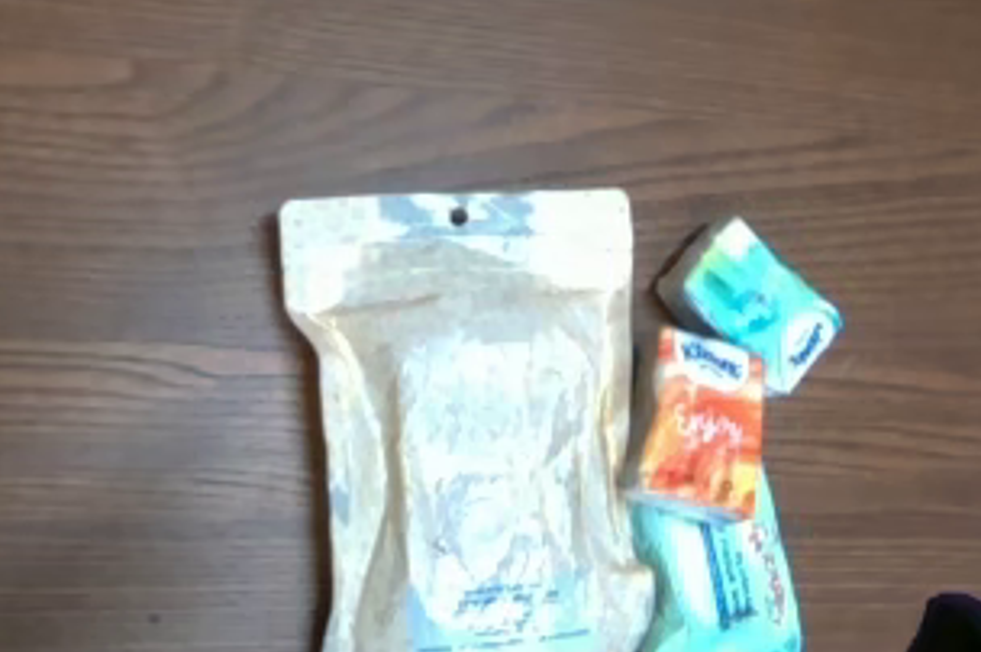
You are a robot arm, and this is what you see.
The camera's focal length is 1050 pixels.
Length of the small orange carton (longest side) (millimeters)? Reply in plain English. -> Best guess, 73 mm.
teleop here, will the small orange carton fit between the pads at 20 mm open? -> no
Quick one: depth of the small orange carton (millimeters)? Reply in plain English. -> I'd say 440 mm.
